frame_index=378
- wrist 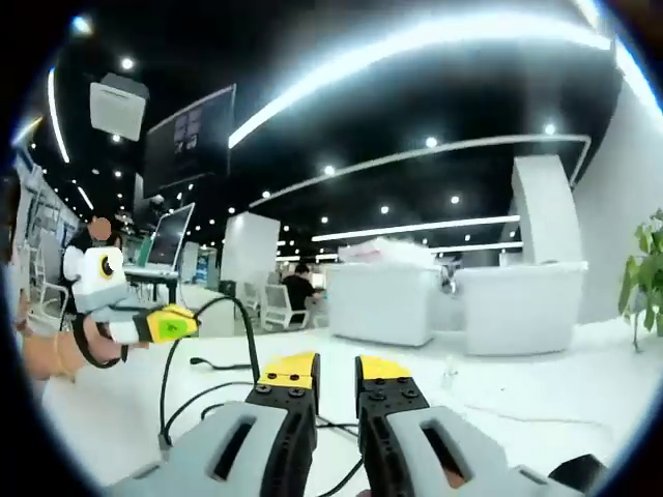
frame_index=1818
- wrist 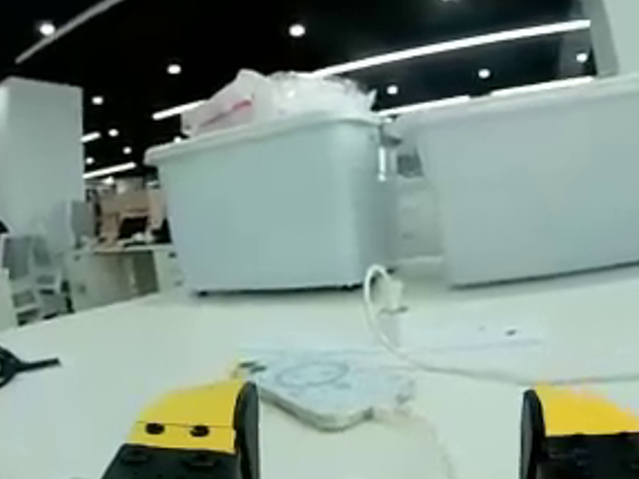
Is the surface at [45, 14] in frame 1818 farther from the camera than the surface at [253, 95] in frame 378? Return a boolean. true
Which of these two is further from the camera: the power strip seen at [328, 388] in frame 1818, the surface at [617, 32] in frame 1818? surface at [617, 32] in frame 1818
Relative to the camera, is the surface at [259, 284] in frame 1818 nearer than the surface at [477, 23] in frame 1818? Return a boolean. true
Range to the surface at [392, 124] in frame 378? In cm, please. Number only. 246
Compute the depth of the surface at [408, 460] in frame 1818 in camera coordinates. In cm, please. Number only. 22
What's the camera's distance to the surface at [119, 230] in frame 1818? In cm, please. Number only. 396
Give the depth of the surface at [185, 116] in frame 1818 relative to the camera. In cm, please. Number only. 94
